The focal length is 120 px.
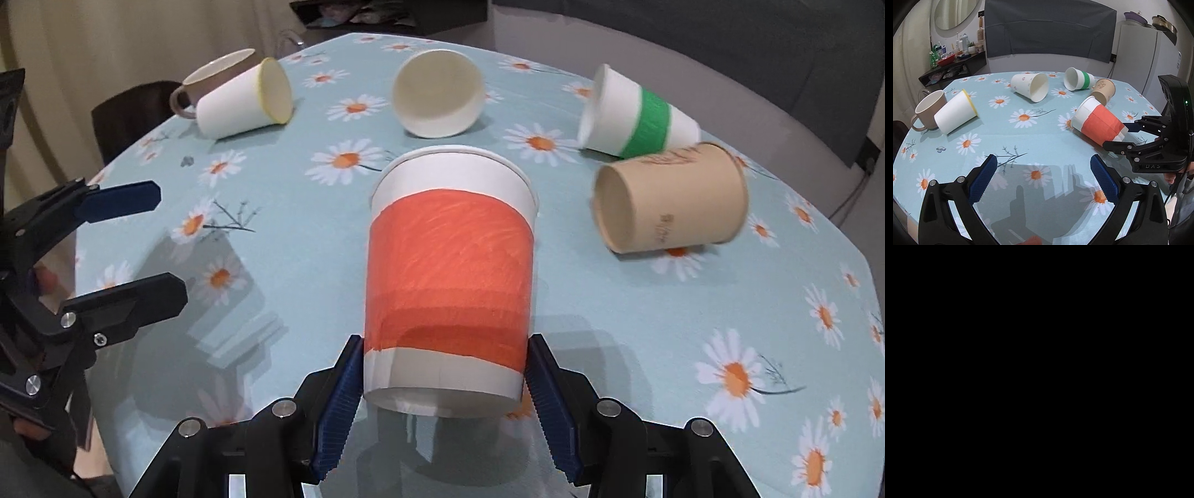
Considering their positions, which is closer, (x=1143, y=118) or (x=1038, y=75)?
(x=1143, y=118)

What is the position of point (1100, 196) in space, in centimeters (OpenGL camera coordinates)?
(8.4, -10.7, -12.9)

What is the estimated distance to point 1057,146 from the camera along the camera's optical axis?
0.639 ft

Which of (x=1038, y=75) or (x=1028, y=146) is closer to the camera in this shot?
(x=1028, y=146)

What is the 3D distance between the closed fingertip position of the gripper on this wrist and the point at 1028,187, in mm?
59

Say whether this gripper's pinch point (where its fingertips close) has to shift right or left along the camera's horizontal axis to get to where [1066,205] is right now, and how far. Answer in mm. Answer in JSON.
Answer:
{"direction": "right", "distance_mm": 30}

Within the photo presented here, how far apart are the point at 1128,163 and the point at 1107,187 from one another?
15.3cm

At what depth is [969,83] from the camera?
1.276 ft

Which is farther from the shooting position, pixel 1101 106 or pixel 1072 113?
pixel 1072 113

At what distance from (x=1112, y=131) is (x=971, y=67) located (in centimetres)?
89.1

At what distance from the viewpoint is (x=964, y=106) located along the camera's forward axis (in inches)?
7.44

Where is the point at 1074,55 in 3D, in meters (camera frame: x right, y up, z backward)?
(0.277, 0.591, -0.876)

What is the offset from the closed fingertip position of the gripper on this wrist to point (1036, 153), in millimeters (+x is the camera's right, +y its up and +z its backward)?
(-10, -15, -53)

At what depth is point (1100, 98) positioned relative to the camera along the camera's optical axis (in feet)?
0.879

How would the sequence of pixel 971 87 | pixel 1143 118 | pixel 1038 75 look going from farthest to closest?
pixel 971 87, pixel 1038 75, pixel 1143 118

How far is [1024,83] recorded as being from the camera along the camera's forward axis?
0.262 m

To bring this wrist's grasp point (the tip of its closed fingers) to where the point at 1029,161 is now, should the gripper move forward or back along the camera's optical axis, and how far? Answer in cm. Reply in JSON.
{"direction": "forward", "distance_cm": 4.2}

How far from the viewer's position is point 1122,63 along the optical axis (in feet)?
2.584

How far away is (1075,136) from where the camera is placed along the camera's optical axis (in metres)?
0.214

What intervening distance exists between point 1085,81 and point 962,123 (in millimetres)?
352

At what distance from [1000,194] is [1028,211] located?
0.147ft

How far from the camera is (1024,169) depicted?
0.161 meters

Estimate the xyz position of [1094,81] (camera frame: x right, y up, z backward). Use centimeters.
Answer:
(17.6, 14.2, -35.2)

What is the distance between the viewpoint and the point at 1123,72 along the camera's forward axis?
79.7 centimetres

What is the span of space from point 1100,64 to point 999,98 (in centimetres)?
104.2

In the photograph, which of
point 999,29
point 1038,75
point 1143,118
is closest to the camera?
point 1143,118

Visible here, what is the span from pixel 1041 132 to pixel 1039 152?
0.045 meters
